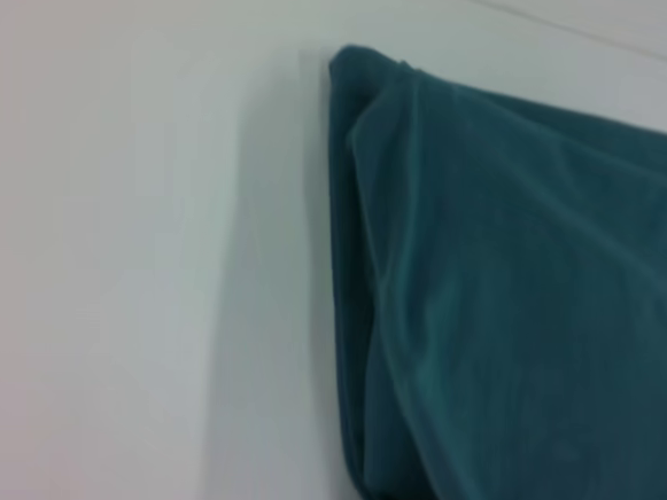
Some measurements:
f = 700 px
Tell me the depth offset from the spot at pixel (97, 444) to the spot at pixel (418, 17). Give it in centimetres.
Roughly 13.0 cm
Is the spot at pixel (207, 194) more than 10 cm from where the picture was taken? Return a boolean.
True
Is the spot at pixel (24, 123) set back farther from the camera than the spot at pixel (543, 25)? Return a boolean.
False
How much distance separates the camera from the spot at pixel (24, 46)? Give it in centimetres.
Roughly 23.4 cm
Along the viewing direction, how far away is the spot at pixel (317, 212)? Give it in centimetres.
Roughly 25.2 cm
What's the length of the vector from the spot at pixel (317, 212) to the spot at pixel (207, 194)? Give it in centimetres.
Roughly 4.0 cm
